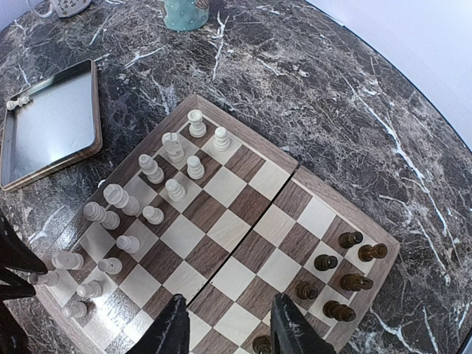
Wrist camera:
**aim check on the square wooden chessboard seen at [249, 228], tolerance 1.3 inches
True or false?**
False

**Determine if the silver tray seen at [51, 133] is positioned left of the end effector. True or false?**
True

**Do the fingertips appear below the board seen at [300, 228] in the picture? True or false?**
True

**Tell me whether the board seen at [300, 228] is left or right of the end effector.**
right

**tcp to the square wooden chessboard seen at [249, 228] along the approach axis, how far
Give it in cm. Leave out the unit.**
12.1

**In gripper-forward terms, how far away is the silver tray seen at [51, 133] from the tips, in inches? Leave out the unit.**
8.7

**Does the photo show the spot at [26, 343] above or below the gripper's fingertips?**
Below

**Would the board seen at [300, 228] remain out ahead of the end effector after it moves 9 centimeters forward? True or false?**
True

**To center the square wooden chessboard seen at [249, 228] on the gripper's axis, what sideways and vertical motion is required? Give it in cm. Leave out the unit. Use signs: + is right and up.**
(1.8, -5.1)

